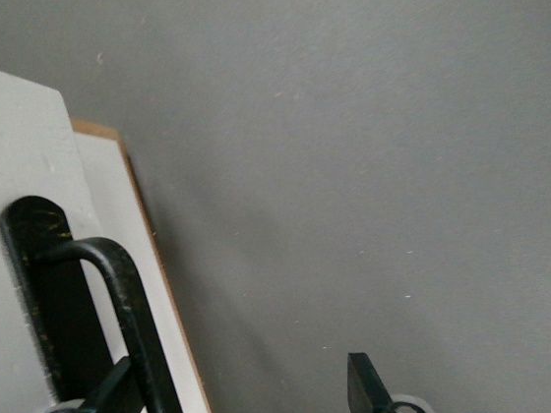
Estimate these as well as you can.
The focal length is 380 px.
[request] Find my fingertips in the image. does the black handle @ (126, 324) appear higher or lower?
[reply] In the image, the black handle @ (126, 324) appears higher than the fingertips.
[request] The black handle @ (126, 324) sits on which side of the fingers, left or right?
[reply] Relative to the gripper, the black handle @ (126, 324) is on the left.
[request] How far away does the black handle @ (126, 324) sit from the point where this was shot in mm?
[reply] The camera depth at the black handle @ (126, 324) is 127 mm.
